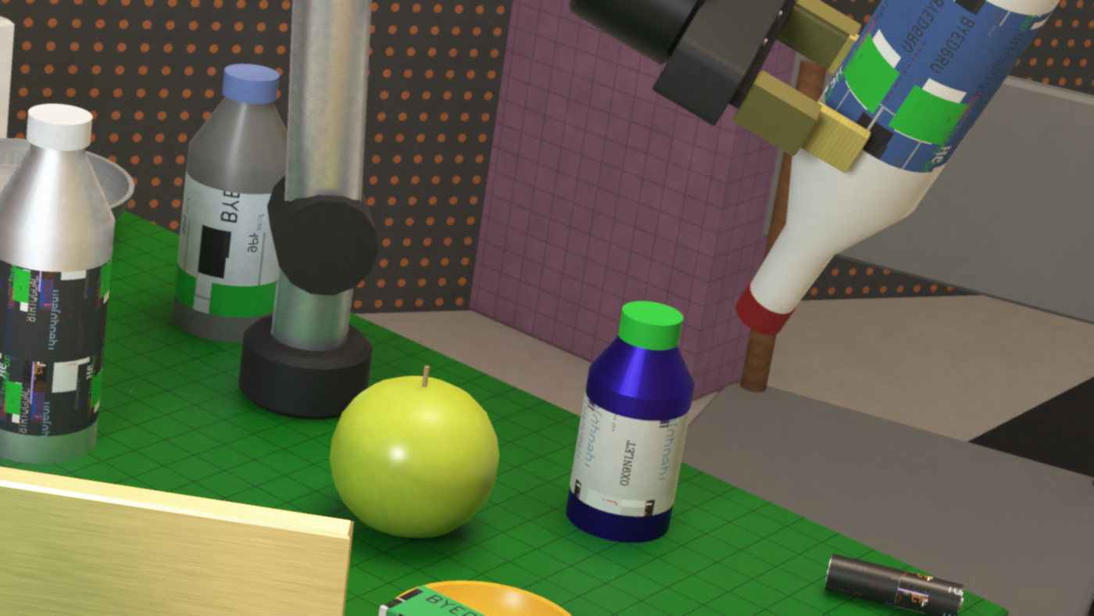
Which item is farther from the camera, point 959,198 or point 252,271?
point 959,198

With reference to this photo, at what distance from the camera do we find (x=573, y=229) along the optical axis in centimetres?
389.2

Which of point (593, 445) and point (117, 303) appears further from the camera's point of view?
point (117, 303)

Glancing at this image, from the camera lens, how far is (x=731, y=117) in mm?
3673

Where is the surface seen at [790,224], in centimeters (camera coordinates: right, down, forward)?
(13.4, -4.6, 141.9)

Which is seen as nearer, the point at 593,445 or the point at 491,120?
the point at 593,445

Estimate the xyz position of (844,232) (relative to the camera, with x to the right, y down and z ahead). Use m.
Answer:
(0.161, -0.041, 1.394)

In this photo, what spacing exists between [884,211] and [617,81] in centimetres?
242.6

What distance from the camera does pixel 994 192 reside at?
2.574m

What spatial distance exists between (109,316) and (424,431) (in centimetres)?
30.7

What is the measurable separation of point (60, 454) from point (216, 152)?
21.5 centimetres

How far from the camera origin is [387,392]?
48.31 inches

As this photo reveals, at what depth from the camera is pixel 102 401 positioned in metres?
1.342

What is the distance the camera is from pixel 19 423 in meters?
1.256

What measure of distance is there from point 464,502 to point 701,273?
2.560 meters

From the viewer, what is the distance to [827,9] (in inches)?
55.72

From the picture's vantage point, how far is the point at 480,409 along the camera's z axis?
1.242 m
